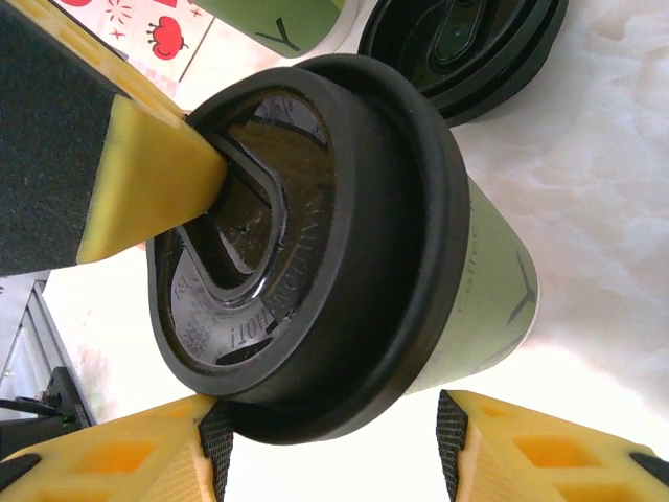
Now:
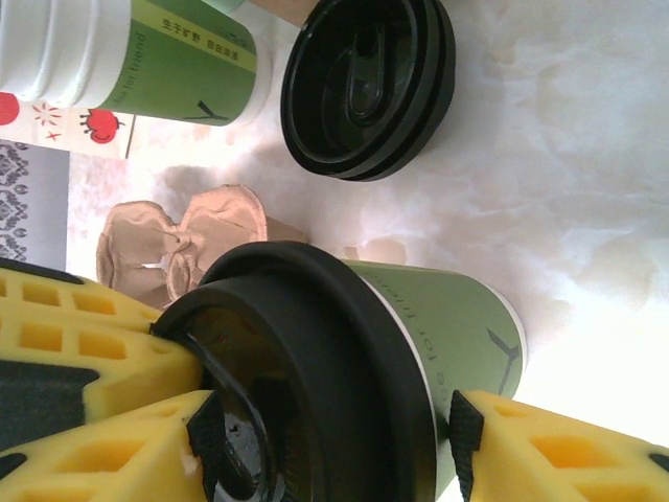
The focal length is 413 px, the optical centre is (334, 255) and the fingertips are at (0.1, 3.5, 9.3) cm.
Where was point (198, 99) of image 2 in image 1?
[278, 15]
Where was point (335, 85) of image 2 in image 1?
[422, 30]
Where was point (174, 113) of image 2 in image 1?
[249, 24]
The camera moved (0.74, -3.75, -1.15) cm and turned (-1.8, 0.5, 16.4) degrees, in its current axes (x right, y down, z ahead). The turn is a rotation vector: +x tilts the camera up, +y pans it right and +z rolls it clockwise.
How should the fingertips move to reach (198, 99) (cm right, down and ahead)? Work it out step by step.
Same point in image 1: (278, 15)
Lens distortion: small
Without the rotation = (278, 15) rotated by (1.8, -0.5, -16.4) degrees = (205, 24)
Shift in y = 24 - 99 = -75 px
Pixels from centre = 24 - 255 = -231 px
Depth = (focal length × move down - pixels from centre × move ahead) / shift = (413 × (-3.75) - (-231) × (-1.15)) / (-75) = (-1548.75 - 265.65) / (-75) = -1814.4 / (-75) = 24.2 cm
Right of the camera = (x - centre x) × depth / focal length = (198 - 334) × 24.2 / 413 = -8.0 cm
Down from the camera = (y - centre y) × depth / focal length = (99 - 255) × 24.2 / 413 = -9.1 cm
From the fingertips = (right, down, depth) - fingertips = (-8.0, -9.1, 24.2) - (0.1, 3.5, 9.3) = (-8.1, -12.6, 14.9) cm
If I closed now, would that point be between the fingertips? no
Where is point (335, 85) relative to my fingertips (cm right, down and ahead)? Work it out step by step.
Same point in image 1: (422, 30)
Lens distortion: small
Without the rotation = (422, 30) rotated by (1.8, -0.5, -16.4) degrees = (350, -2)
Shift in y = -2 - 85 = -87 px
Pixels from centre = -2 - 255 = -257 px
Depth = (focal length × move down - pixels from centre × move ahead) / shift = (413 × (-3.75) - (-257) × (-1.15)) / (-87) = (-1548.75 - 295.55) / (-87) = -1844.3 / (-87) = 21.2 cm
Right of the camera = (x - centre x) × depth / focal length = (335 - 334) × 21.2 / 413 = 0.1 cm
Down from the camera = (y - centre y) × depth / focal length = (85 - 255) × 21.2 / 413 = -8.7 cm
From the fingertips = (right, down, depth) - fingertips = (0.1, -8.7, 21.2) - (0.1, 3.5, 9.3) = (0.0, -12.2, 11.9) cm
If I closed now, would that point be between the fingertips? no
